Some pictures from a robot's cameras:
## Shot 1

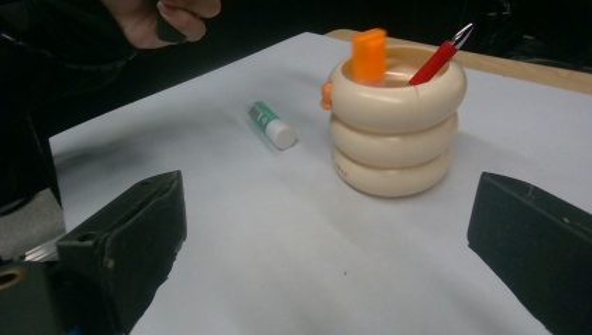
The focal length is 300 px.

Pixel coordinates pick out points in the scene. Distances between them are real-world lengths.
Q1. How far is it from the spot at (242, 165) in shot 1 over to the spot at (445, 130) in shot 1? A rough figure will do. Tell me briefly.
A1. 20 cm

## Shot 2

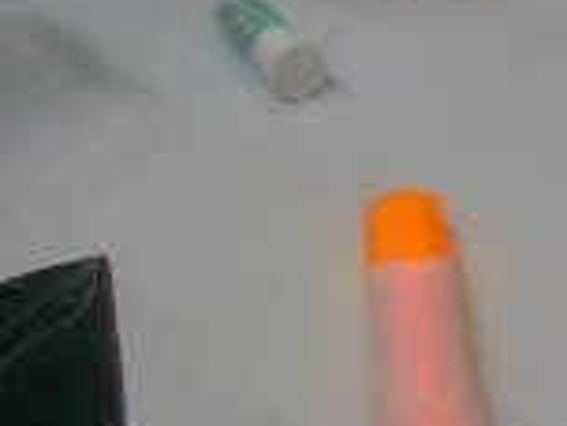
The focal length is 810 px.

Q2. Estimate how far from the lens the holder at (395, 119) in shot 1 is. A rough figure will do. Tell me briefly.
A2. Close to 20 cm.

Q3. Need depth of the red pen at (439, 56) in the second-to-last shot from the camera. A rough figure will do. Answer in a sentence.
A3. That's 22 cm.

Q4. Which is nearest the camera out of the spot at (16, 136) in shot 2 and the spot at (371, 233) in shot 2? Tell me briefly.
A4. The spot at (371, 233) in shot 2, I think.

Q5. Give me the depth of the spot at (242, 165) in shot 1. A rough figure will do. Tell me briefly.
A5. Approximately 32 cm.

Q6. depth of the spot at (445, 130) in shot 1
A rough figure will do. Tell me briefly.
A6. Looks like 22 cm.

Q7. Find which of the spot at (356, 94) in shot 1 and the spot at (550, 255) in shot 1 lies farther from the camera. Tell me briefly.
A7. Looks like the spot at (356, 94) in shot 1.

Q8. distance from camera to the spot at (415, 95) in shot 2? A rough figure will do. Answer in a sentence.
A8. The camera is 34 cm from the spot at (415, 95) in shot 2.

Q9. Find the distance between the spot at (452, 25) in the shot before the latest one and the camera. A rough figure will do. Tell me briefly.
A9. Approximately 138 cm.

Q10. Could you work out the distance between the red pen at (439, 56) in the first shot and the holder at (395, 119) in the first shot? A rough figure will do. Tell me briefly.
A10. Close to 6 cm.

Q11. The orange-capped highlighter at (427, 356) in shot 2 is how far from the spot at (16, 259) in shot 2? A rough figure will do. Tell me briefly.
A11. Straight line: 16 cm.

